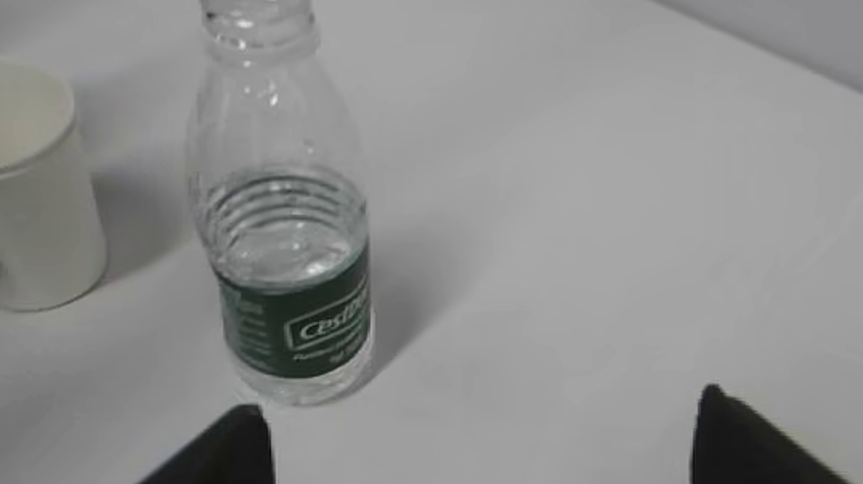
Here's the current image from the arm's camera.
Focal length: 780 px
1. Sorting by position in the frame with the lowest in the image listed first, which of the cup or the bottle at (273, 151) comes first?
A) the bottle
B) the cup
B
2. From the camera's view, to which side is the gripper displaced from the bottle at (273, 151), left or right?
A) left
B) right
B
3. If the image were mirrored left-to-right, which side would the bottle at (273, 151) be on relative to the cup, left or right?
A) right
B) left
B
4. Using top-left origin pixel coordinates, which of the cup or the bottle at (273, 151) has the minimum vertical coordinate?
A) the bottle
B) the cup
A
